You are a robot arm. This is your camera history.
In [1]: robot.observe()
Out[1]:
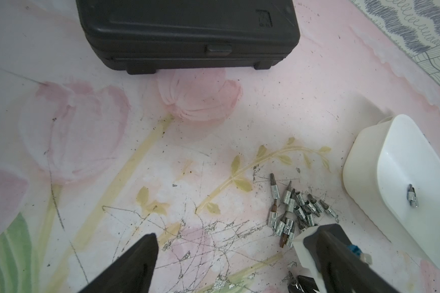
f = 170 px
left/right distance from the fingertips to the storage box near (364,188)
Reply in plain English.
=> It's 19 cm to the right.
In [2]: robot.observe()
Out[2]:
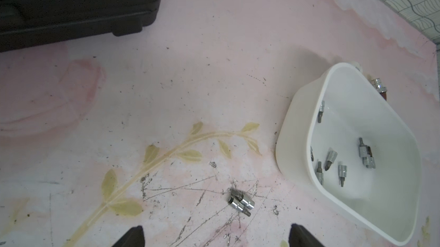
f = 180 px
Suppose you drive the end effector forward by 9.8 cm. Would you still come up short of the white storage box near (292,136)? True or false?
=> true
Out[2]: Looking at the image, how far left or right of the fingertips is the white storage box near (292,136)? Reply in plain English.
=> Estimate: 9 cm to the right.
